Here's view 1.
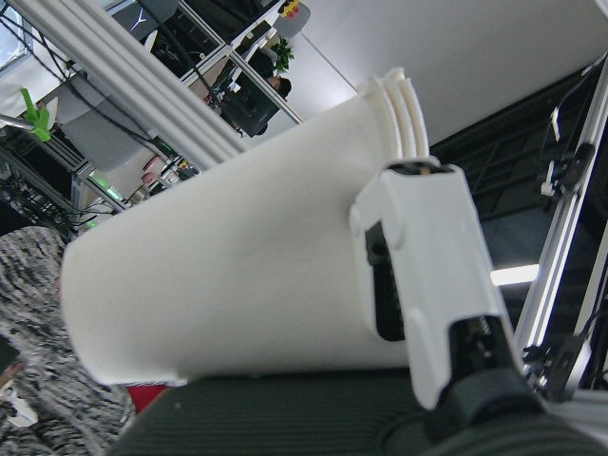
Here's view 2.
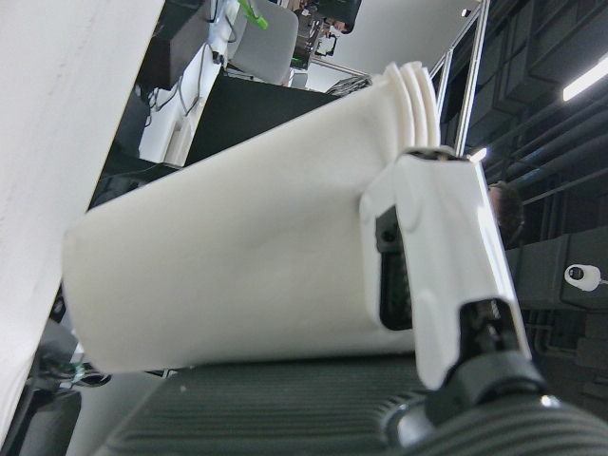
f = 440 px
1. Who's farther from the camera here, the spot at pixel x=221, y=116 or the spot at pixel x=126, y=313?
the spot at pixel x=221, y=116
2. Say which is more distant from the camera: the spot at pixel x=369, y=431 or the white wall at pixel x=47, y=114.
the white wall at pixel x=47, y=114
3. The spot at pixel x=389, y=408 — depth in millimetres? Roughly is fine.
100 millimetres
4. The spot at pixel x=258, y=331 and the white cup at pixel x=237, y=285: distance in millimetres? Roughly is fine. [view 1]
19 millimetres
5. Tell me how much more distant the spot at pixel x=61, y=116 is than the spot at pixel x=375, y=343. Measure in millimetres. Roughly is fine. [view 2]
253 millimetres
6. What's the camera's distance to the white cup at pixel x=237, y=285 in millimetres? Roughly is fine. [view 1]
133 millimetres
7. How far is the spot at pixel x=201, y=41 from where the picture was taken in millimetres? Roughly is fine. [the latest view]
771 millimetres
